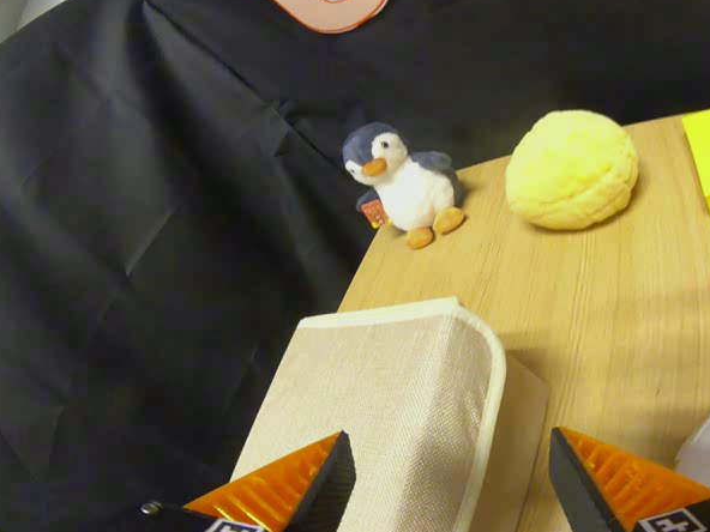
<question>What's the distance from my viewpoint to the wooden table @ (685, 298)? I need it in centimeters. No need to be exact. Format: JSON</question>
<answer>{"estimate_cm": 27}</answer>
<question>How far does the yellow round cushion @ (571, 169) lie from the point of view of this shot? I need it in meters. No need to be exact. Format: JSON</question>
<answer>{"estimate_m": 0.37}</answer>
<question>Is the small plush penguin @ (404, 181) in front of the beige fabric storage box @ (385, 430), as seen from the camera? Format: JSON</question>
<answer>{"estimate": false}</answer>
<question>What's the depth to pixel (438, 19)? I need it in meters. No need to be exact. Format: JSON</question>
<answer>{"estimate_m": 0.55}</answer>
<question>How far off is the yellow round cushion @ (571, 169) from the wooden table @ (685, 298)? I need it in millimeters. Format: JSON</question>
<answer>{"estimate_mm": 203}</answer>
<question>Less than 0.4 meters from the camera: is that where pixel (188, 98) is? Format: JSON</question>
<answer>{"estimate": false}</answer>
